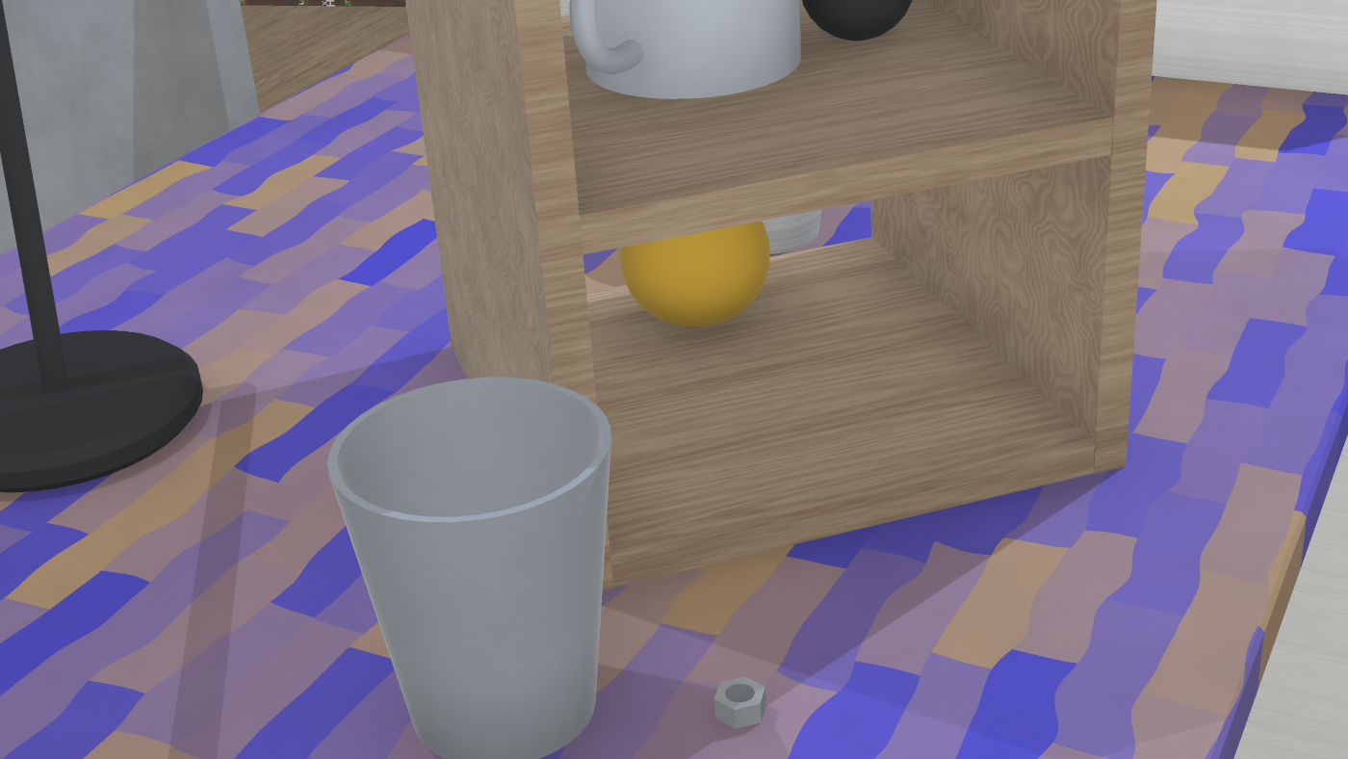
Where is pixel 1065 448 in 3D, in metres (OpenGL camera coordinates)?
(0.159, -0.028, -0.746)

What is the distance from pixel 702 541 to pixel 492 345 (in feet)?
0.43

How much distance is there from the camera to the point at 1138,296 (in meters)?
0.90

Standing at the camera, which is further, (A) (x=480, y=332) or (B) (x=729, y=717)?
(A) (x=480, y=332)

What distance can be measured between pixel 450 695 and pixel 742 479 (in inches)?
7.26

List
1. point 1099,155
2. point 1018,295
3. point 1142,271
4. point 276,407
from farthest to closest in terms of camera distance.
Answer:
point 1142,271
point 276,407
point 1018,295
point 1099,155

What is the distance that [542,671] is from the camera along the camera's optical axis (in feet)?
1.96

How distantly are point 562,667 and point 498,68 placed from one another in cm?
20.7

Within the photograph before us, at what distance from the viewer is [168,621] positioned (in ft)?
2.30

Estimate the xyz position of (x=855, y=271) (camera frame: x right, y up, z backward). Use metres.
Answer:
(0.089, 0.053, -0.905)

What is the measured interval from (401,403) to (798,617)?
0.557 feet

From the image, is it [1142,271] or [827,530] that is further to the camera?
[1142,271]

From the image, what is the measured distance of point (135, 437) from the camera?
0.80m

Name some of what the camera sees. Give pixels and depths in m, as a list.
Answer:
- nut [739, 702]: 0.625 m

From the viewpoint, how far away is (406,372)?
0.87 metres

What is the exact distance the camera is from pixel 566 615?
0.59 meters

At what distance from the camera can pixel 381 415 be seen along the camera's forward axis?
0.62 meters

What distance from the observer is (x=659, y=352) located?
2.761ft
